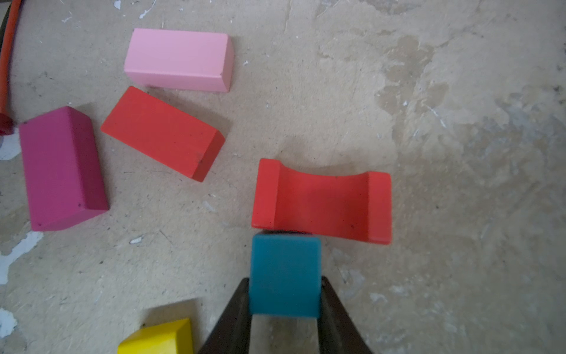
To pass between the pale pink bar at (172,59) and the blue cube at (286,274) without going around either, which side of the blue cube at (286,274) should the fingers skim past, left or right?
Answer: left
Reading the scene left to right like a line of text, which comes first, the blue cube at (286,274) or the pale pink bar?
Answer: the pale pink bar
